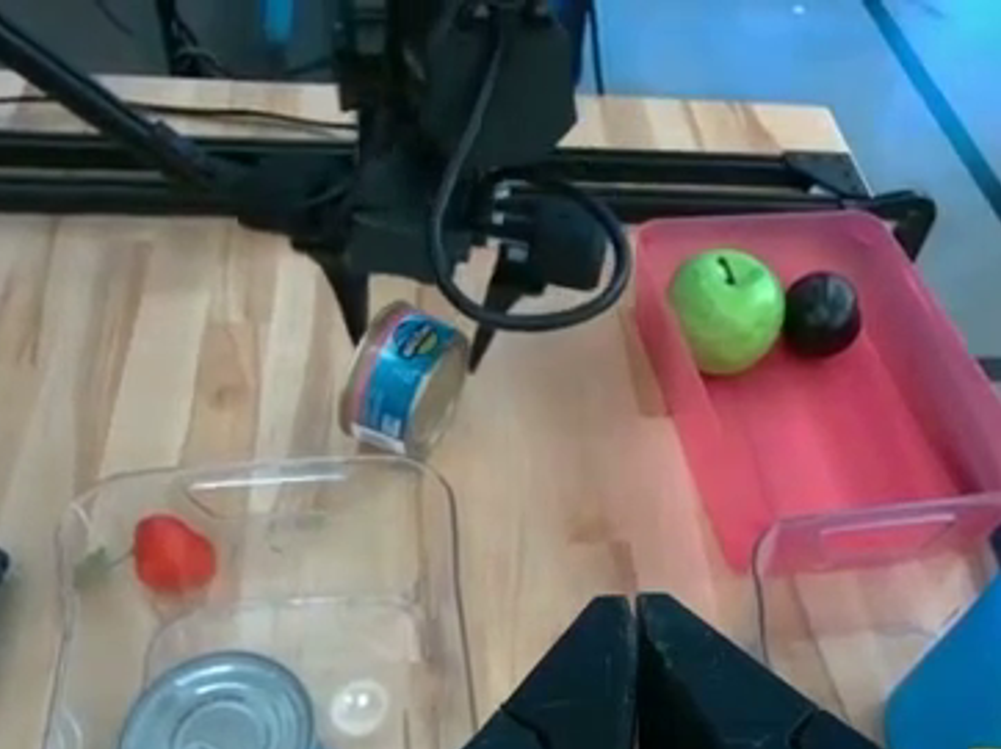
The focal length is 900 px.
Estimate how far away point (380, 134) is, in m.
0.39
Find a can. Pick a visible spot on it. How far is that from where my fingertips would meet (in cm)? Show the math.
Where the fingertips would meet: at (652, 643), depth ≈ 10.9 cm
Can: at (402, 380), depth ≈ 49.2 cm
Ahead = object depth - fingertip depth = 49.2 - 10.9 = 38.3 cm
Right of the fingertips ≈ -9.9 cm
Down from the fingertips ≈ -7.9 cm
Total distance = sqrt(ahead^2 + right^2 + down^2) = sqrt(38.3^2 + (-9.9)^2 + (-7.9)^2) = 40.3 cm
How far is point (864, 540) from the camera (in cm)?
48.2
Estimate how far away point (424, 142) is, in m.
0.38
